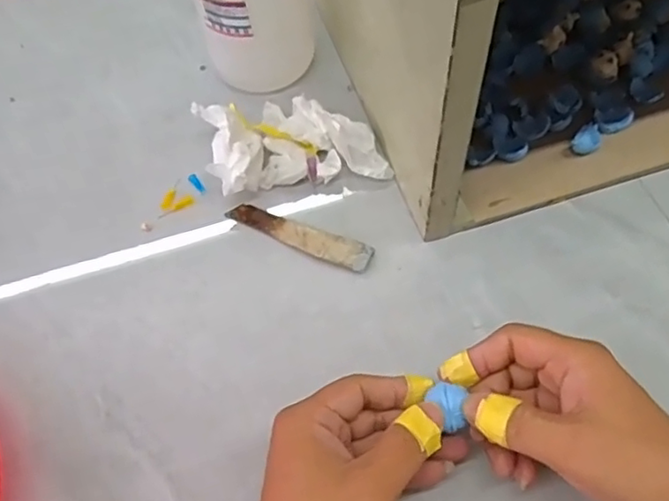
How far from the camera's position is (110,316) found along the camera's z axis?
0.444 metres

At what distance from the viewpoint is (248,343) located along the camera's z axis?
1.403 ft

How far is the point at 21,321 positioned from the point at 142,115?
0.201m

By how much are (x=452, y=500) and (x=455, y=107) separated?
231 millimetres

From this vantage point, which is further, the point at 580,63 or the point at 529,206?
the point at 580,63

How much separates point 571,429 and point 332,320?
18.0cm

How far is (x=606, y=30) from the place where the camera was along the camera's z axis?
1.731 ft

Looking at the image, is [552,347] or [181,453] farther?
[181,453]

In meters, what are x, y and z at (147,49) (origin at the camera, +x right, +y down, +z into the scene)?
(-0.176, -0.189, 0.581)

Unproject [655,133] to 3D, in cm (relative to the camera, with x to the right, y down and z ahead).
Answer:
(25.0, -9.1, 48.1)

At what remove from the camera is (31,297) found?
1.477 ft

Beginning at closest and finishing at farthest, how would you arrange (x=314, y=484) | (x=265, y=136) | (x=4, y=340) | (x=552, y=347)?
(x=314, y=484) → (x=552, y=347) → (x=4, y=340) → (x=265, y=136)

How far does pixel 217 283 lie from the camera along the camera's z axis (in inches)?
17.72

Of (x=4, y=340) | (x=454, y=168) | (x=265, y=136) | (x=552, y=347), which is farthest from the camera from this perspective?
(x=265, y=136)

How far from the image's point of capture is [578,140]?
0.474 m

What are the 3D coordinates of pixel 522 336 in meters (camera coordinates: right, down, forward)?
(0.104, 0.048, 0.341)

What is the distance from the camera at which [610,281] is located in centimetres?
43.4

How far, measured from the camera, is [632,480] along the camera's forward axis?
0.290m

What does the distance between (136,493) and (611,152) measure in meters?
0.413

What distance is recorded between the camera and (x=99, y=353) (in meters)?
0.430

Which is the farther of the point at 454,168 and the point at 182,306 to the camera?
the point at 182,306

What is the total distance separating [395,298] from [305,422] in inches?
5.48

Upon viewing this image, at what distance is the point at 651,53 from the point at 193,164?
1.264 ft
